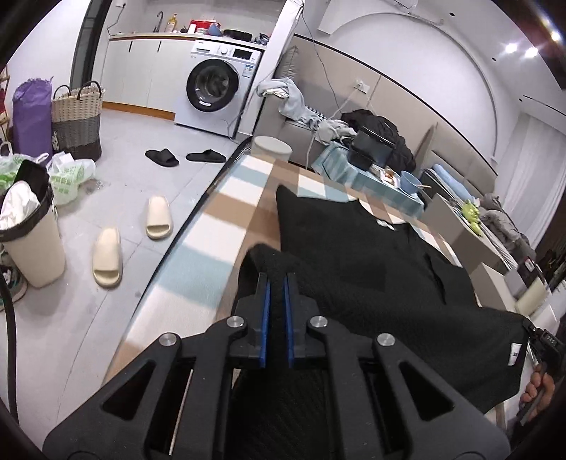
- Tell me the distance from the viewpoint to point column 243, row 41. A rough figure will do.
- 1388 mm
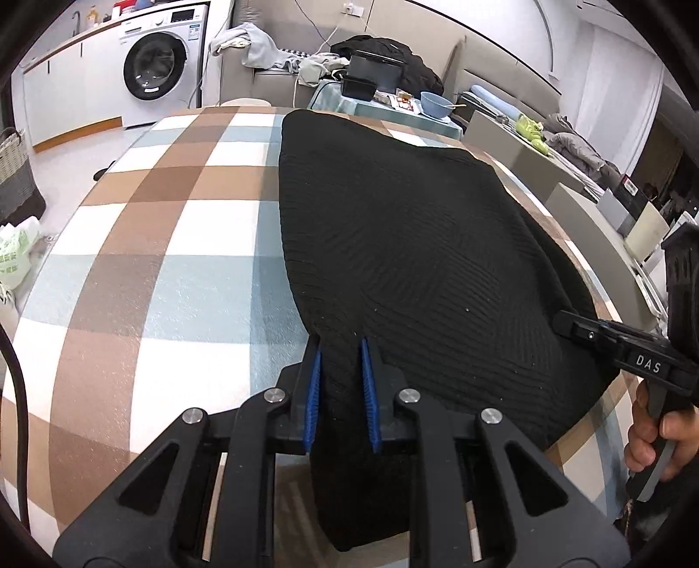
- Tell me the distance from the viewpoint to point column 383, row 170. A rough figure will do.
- 224 mm
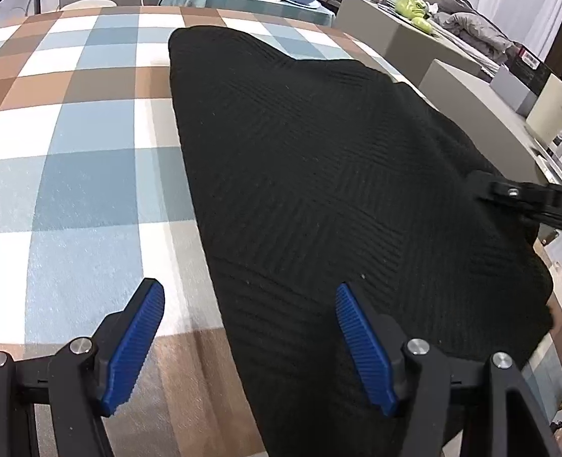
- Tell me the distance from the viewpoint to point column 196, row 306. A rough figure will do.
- 148 mm
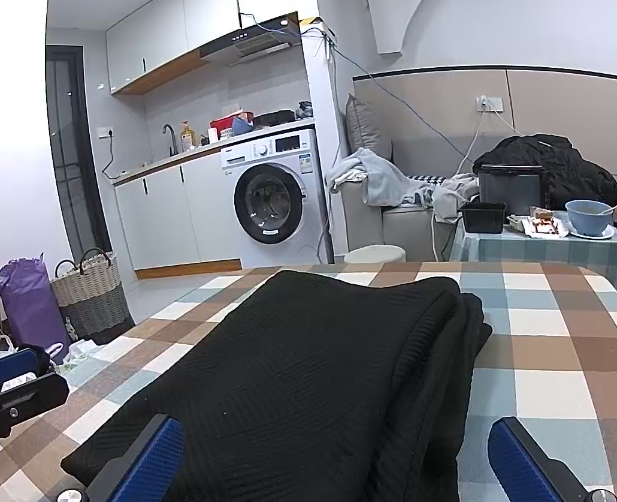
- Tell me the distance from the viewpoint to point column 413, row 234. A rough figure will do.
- 1775 mm
